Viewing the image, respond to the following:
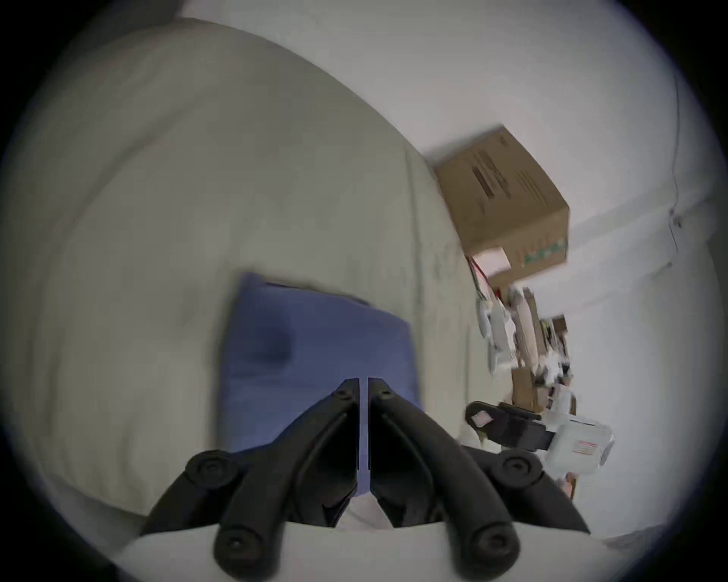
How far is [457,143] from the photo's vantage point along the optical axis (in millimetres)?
909

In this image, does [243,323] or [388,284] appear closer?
[243,323]

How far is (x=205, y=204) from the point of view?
0.162 m

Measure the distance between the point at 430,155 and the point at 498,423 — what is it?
1225mm

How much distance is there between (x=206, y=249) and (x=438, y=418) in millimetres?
412

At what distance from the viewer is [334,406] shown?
0.262 feet

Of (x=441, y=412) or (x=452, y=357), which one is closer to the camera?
(x=441, y=412)

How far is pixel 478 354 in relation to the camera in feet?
1.891

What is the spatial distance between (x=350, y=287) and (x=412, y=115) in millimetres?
997

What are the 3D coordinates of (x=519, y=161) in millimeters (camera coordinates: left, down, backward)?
(-700, -592, -690)

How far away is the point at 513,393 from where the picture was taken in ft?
4.118

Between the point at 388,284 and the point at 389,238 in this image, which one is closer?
the point at 388,284

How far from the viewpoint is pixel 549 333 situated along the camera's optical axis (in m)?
1.851

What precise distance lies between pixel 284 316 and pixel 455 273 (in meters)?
0.572

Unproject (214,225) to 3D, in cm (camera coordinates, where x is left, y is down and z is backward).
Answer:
(14.2, -6.3, -16.7)

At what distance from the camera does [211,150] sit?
0.571ft

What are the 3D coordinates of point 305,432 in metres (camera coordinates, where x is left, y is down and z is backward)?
(0.020, 0.049, -0.063)

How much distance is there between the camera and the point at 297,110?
1.046 feet

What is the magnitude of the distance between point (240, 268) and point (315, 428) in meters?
0.163

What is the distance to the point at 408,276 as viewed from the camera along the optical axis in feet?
1.274

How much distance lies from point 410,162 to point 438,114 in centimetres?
38.8

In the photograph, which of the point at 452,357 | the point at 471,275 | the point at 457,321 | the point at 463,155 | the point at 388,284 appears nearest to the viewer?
the point at 388,284

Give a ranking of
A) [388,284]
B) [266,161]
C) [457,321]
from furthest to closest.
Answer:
1. [457,321]
2. [388,284]
3. [266,161]
